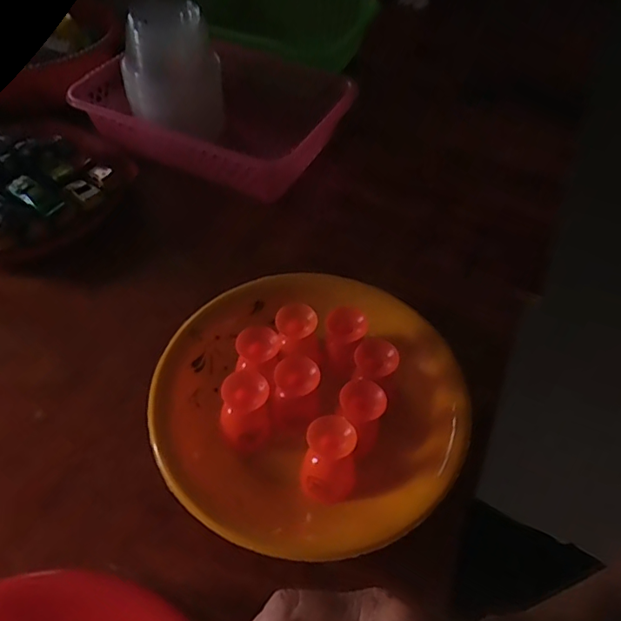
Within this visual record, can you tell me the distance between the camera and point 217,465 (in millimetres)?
378

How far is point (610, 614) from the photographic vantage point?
267mm

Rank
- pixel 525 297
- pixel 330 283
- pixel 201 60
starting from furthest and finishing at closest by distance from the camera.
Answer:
pixel 201 60 → pixel 525 297 → pixel 330 283

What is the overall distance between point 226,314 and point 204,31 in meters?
0.355

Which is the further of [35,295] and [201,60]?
[201,60]

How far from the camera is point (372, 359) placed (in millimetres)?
399

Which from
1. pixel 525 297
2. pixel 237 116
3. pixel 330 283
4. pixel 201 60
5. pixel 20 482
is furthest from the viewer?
pixel 237 116

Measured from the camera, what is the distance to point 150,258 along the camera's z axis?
1.741 ft

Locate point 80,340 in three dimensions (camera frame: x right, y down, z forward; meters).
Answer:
(-0.213, 0.028, 0.473)

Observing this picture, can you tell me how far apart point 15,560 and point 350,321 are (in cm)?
29.6

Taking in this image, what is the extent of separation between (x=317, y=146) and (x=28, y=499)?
0.465 metres

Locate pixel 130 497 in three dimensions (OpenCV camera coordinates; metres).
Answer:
(-0.137, 0.141, 0.387)

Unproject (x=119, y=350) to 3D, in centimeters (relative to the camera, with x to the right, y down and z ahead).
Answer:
(-17.4, 3.7, 46.6)

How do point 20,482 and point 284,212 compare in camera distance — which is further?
point 284,212

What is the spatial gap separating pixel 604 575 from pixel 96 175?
558 mm

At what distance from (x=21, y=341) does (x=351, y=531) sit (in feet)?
1.123

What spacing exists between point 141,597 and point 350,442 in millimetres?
165

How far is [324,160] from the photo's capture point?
24.59 inches

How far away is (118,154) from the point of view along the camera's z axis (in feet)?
1.885

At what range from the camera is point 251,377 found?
0.385m

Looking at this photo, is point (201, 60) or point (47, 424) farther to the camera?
point (201, 60)

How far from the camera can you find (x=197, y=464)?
37.0cm

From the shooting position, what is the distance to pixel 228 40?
695 mm
